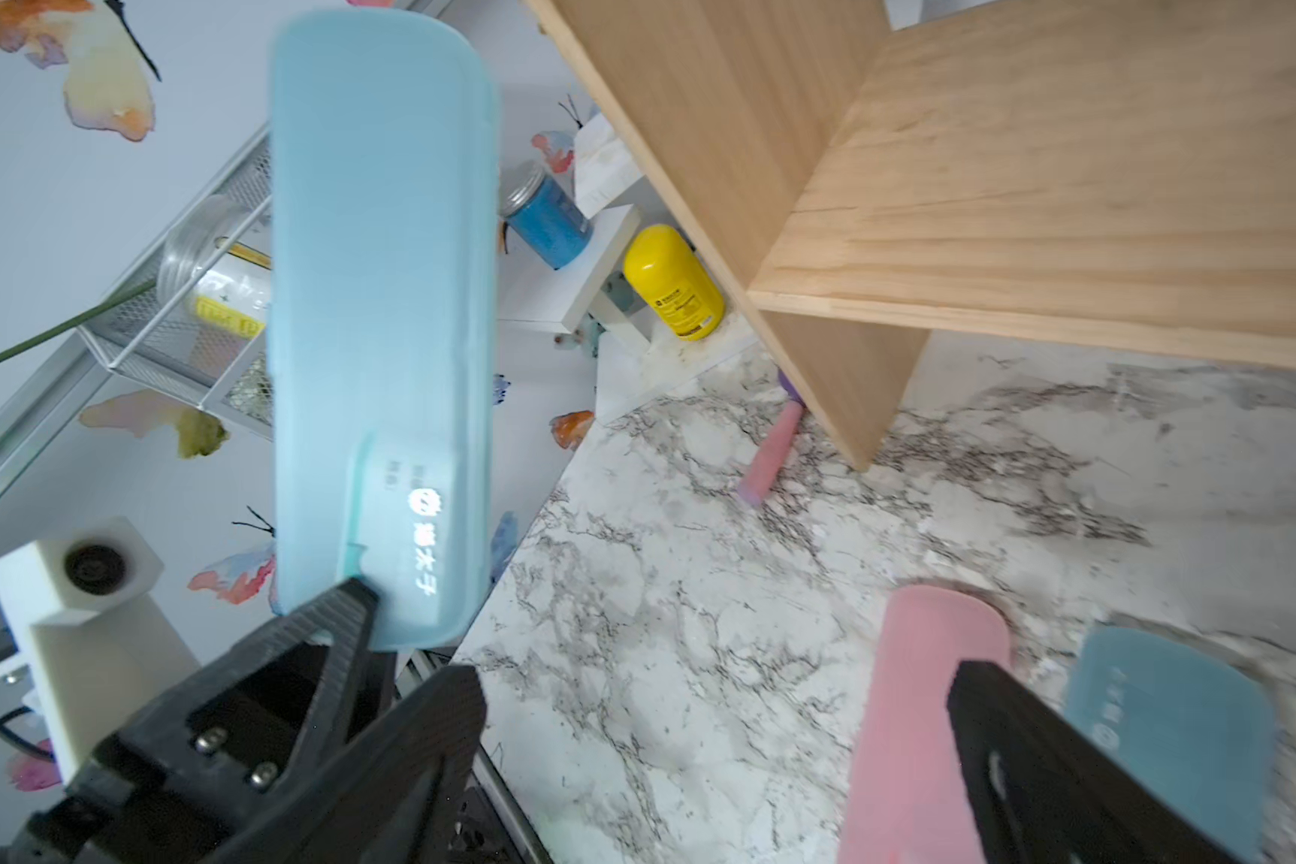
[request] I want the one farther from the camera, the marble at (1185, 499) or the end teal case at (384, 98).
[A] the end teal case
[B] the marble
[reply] B
